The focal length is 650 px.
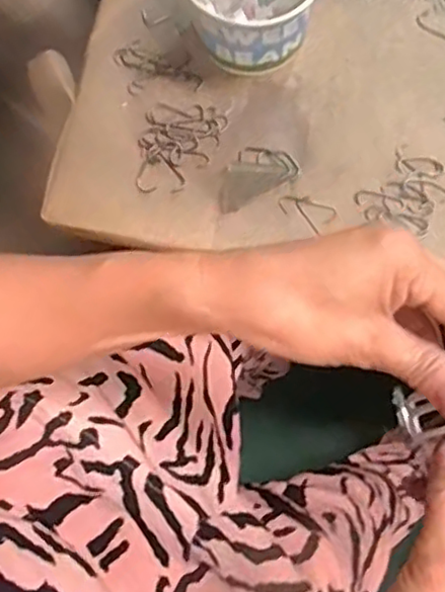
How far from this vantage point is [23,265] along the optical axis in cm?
31.1

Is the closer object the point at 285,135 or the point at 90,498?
the point at 90,498

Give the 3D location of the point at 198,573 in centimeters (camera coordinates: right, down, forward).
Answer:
(-1.4, 17.1, 41.8)

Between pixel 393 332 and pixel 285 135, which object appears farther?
pixel 285 135

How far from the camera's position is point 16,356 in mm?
314

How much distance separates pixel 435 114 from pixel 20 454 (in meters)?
0.35

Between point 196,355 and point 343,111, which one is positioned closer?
point 343,111

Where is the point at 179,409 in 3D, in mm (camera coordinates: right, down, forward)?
(-34, 92, 547)

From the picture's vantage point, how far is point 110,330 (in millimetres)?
298

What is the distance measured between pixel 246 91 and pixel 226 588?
0.34 m

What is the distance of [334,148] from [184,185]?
4.20 inches

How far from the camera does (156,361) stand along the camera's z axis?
555 millimetres

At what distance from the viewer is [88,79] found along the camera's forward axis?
47.2 cm

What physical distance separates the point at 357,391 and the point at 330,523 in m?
0.45

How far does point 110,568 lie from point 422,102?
14.04 inches

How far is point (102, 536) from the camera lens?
0.38m

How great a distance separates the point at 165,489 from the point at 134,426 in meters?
0.06

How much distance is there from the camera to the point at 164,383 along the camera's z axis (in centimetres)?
54.7

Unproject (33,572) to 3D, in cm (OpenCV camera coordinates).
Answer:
(-8.1, 11.9, 29.6)

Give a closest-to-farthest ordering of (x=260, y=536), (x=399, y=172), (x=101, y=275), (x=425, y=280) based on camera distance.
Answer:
(x=425, y=280), (x=101, y=275), (x=399, y=172), (x=260, y=536)

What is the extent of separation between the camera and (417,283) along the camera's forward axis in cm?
25.9

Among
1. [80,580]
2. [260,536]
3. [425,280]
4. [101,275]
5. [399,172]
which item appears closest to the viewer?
[425,280]

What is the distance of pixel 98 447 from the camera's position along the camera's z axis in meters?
0.45
